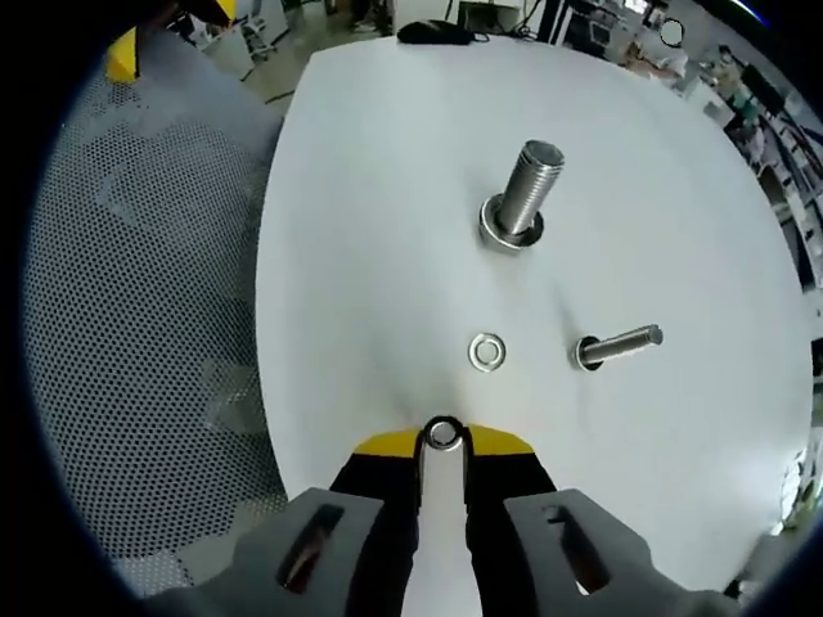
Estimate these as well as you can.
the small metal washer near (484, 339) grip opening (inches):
0.8
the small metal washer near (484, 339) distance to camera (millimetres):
142
